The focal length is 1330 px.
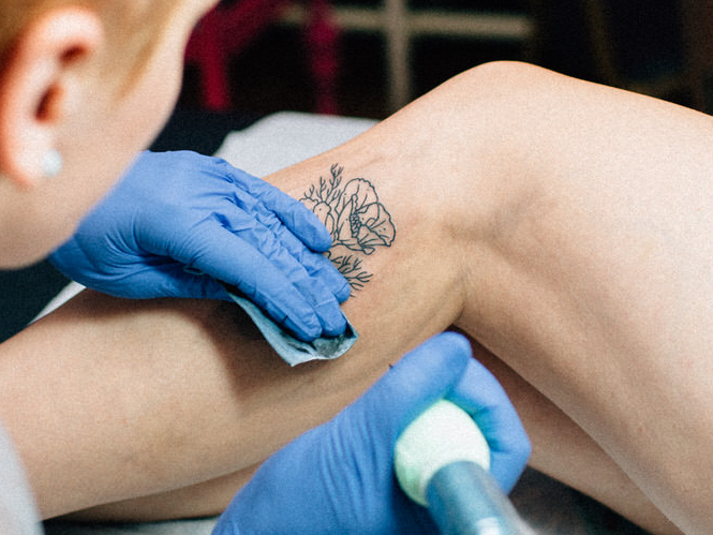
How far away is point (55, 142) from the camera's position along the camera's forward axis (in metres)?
0.51

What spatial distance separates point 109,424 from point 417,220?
253 millimetres

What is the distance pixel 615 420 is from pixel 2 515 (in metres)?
0.41

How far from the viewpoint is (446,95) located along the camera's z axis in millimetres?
974

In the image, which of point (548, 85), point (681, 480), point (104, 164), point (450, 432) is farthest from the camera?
point (548, 85)

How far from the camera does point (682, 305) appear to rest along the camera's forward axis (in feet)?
2.63

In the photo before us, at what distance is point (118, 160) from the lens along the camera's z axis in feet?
1.82

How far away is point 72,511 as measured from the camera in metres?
0.98

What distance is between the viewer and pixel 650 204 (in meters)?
0.84

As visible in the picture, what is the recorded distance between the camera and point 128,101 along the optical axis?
525mm

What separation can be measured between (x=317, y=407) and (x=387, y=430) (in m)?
0.29

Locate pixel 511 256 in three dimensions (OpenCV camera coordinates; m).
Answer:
(0.10, -0.01, 0.90)

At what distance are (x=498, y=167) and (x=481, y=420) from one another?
0.90 feet

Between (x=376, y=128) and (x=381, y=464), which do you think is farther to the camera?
(x=376, y=128)

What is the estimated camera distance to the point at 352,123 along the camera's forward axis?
1430mm

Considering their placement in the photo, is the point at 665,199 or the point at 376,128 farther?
the point at 376,128

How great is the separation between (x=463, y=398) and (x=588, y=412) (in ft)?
0.70

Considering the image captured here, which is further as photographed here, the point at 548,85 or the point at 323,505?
the point at 548,85

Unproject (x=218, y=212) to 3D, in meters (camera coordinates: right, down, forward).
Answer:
(-0.09, -0.04, 0.89)

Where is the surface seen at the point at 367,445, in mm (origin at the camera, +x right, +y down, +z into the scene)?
(5, 90, 683)

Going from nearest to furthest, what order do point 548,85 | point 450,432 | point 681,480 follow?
point 450,432
point 681,480
point 548,85

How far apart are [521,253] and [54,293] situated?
1.64 ft

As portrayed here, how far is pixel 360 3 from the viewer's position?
320cm
